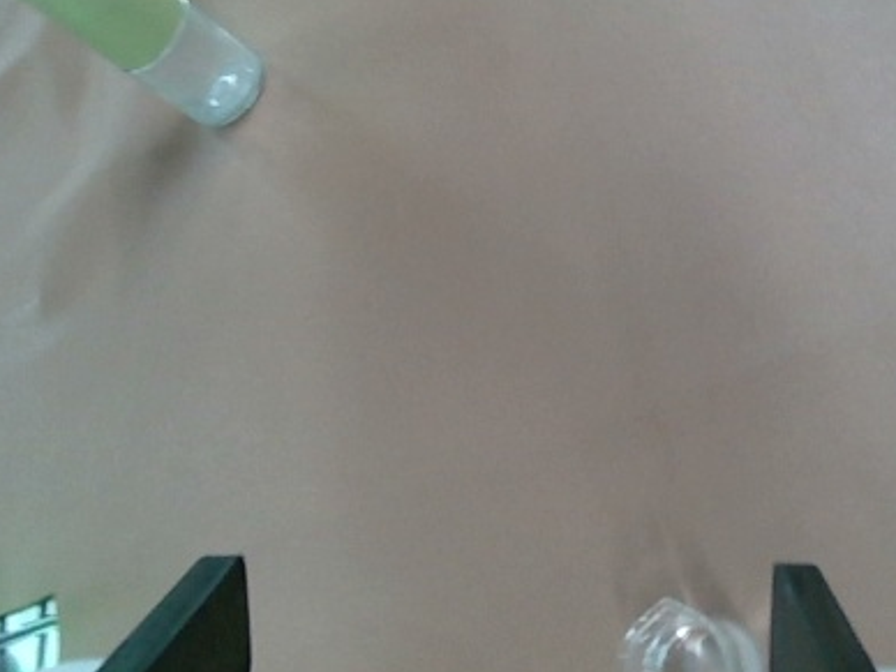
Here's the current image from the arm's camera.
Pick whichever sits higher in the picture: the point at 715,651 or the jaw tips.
the jaw tips
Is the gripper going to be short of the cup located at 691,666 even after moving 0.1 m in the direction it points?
yes
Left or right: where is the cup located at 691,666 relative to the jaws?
right
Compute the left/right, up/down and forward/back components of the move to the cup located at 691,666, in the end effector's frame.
right by 0.062 m, down by 0.140 m, forward by 0.202 m
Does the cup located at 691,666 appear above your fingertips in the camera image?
no
